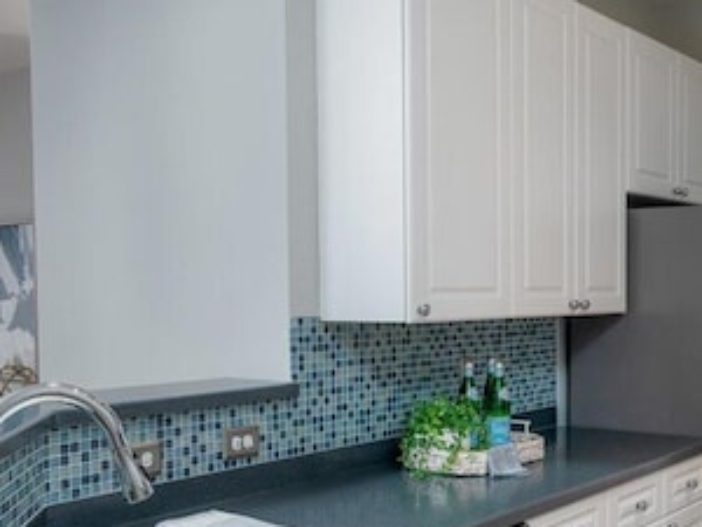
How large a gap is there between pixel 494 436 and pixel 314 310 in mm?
623

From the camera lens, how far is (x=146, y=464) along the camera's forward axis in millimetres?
2122

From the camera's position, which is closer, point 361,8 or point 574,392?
point 361,8

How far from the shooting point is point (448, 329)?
2.97 meters

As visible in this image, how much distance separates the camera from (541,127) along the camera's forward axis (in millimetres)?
2718

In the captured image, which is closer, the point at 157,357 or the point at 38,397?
the point at 38,397

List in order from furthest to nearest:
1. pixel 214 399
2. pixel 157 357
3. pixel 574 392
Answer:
pixel 574 392
pixel 157 357
pixel 214 399

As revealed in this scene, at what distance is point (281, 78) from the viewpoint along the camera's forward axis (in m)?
2.45

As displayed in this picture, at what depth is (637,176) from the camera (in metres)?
3.22

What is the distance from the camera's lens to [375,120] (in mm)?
2365

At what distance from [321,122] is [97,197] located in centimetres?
87

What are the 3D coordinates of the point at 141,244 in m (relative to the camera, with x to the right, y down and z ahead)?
(-0.62, -0.05, 2.83)

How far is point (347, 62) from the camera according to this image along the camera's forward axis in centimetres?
244

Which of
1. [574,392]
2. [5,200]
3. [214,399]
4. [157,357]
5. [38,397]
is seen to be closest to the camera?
[38,397]

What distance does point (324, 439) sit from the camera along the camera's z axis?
99.9 inches

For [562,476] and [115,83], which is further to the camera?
[115,83]

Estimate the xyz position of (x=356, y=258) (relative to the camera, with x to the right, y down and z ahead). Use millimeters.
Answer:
(19, -11, 2397)

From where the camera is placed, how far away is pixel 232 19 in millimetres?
2576

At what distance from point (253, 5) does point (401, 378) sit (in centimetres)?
114

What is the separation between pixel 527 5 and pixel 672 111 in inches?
42.9

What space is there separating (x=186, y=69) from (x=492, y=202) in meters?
0.95

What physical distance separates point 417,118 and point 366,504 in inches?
37.7

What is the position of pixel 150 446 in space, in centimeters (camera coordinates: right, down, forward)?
(-45, 42, 213)
